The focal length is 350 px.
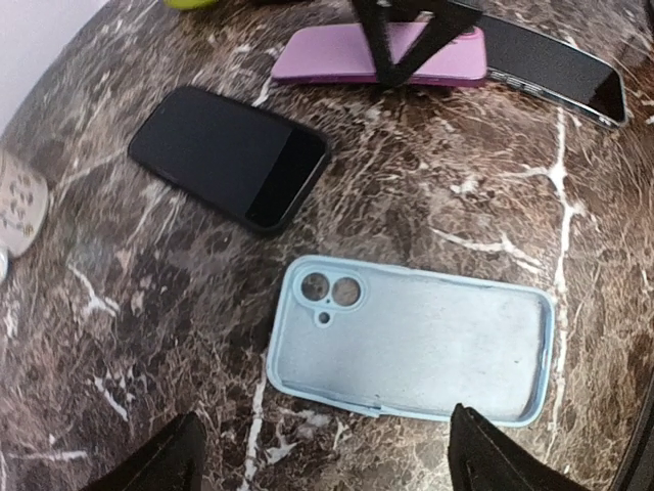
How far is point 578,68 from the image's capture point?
0.673 ft

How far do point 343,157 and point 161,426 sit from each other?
8.07 inches

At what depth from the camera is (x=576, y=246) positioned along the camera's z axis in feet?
0.580

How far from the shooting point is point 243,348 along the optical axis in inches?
7.52

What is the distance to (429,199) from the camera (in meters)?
0.201

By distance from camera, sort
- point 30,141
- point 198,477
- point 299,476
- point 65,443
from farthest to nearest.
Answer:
point 30,141
point 65,443
point 299,476
point 198,477

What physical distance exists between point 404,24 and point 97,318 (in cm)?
30.7

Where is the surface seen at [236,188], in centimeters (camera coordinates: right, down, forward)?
(-5.0, -3.5, 21.0)

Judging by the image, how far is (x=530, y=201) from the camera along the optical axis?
0.190 meters

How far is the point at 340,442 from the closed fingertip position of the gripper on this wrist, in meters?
0.091

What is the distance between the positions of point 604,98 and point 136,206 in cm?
36.9

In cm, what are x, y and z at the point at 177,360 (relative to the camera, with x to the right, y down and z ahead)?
(-8.6, 6.9, 19.4)

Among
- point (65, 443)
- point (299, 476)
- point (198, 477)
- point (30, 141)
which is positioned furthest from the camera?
point (30, 141)

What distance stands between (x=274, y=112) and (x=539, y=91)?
0.647ft

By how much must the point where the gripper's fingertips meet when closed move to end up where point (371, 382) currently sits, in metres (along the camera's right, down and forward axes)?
(0.025, 0.017, 0.081)

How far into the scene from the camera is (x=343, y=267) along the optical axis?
0.633 ft

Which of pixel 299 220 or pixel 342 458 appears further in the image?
pixel 299 220

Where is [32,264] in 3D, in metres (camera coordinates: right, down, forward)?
(-0.253, 0.016, 0.238)

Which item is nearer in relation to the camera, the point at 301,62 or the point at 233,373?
the point at 233,373

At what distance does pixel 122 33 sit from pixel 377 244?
0.391m

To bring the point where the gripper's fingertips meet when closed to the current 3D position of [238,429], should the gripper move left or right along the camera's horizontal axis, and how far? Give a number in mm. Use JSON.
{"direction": "left", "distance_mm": 48}

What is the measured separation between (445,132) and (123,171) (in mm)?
242

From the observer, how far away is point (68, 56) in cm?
33.5

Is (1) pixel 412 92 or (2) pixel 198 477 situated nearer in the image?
(2) pixel 198 477

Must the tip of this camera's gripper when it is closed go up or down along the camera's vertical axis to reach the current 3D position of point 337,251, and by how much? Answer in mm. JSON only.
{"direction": "up", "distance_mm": 51}

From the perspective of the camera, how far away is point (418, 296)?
183 millimetres

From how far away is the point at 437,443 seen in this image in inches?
6.27
